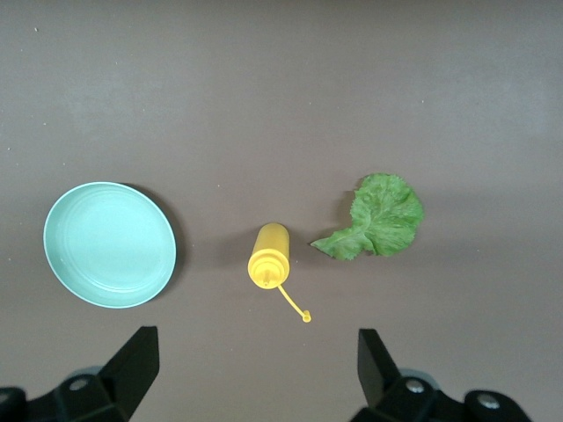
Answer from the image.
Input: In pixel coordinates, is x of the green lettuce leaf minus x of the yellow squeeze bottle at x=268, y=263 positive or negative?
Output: positive
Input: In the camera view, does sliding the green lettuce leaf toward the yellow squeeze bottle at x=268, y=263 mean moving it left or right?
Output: left
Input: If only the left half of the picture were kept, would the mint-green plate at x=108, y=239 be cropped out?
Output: no
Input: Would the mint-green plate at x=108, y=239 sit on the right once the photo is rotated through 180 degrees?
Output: yes
